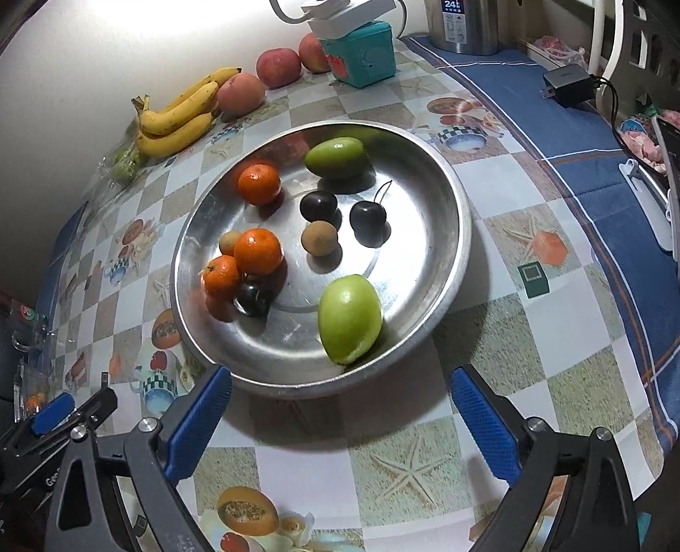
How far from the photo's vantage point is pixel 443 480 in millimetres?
122

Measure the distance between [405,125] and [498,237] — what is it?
0.502 feet

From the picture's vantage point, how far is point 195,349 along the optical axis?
0.17 meters

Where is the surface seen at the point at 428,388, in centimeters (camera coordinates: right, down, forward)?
(5.4, 6.8, 15.2)

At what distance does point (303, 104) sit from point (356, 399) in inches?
13.84

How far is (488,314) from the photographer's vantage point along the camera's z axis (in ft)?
0.53

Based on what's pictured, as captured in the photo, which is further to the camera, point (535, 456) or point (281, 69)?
point (281, 69)

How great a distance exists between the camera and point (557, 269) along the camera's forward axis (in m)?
0.16

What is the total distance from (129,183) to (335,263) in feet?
1.58

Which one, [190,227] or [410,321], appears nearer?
[410,321]

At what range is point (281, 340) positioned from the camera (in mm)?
191

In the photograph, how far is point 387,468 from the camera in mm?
135

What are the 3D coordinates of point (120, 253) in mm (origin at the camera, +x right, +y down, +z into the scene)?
(-319, -37, 309)

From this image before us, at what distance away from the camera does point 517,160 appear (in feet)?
0.67

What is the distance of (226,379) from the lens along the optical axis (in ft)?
0.33

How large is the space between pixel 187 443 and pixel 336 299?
10.7cm

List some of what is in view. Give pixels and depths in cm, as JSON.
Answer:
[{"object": "worktop", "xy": [499, 340], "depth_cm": 15.2}, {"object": "steel pan", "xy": [436, 268], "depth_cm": 18.0}, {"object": "green oval fruit", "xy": [350, 313], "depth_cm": 14.9}]

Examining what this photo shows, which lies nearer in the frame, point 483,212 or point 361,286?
point 361,286
